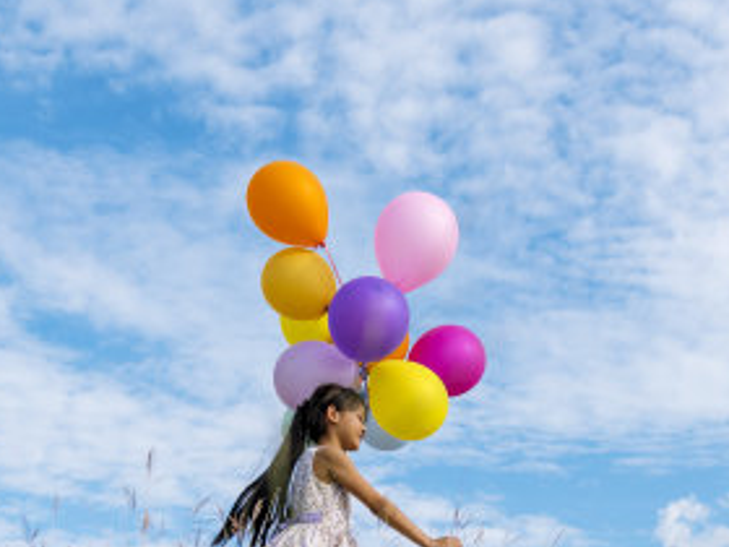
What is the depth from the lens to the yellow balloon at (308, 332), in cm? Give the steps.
Edge pixels: (281, 330), (328, 327)
Physical size parallel to the image plane: about 23.0 cm
Apparent size = sqrt((328 - 281)^2 + (330 - 327)^2) = 47 px
Focal length: about 1160 px
Depth = focal length * physical size / apparent size = 1160 * 23.0 / 47 = 567.7 cm
